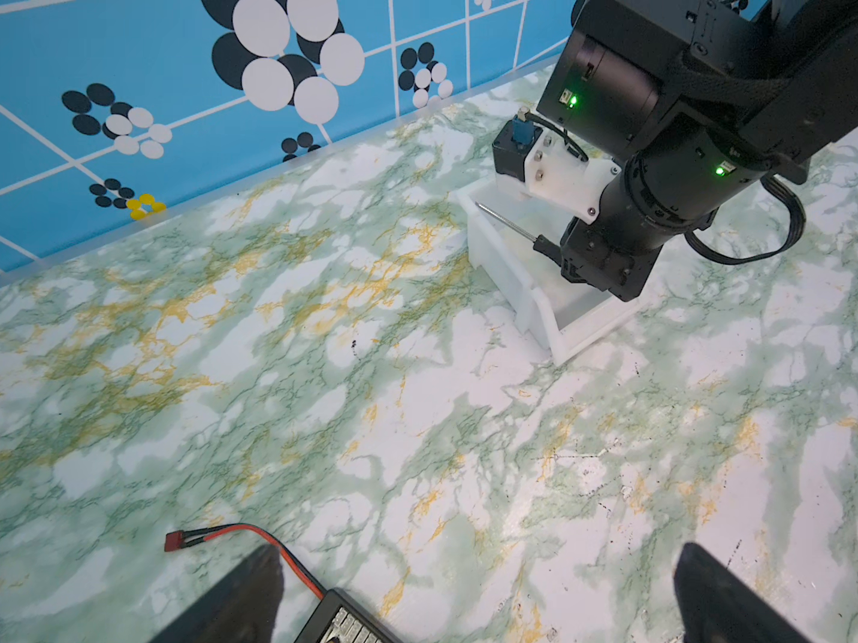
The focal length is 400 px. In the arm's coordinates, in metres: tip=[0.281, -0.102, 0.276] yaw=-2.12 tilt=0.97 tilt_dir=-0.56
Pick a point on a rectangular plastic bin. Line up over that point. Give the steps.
Rectangular plastic bin: pixel (504, 274)
Where the gripper would land: (466, 569)
Gap right in the image ≈ 0.038 m
Gap up in the image ≈ 0.235 m
Image right, in the arm's axes = (cos(yaw), sin(yaw)) = (cos(-2.12), sin(-2.12)) = (-0.522, -0.853)
Image up, in the arm's axes = (-sin(yaw), cos(yaw)) = (0.853, -0.522)
Move = gap right × image right + gap up × image up = 0.038 × (-0.522, -0.853) + 0.235 × (0.853, -0.522) = (0.181, -0.155) m
New position = tip + move = (0.281, -0.102) + (0.181, -0.155) = (0.462, -0.257) m
Distance to move = √(0.181² + (-0.155)²) = 0.238 m
Lined up to begin with (within 0.02 m)? 0.238 ≥ 0.02, so no
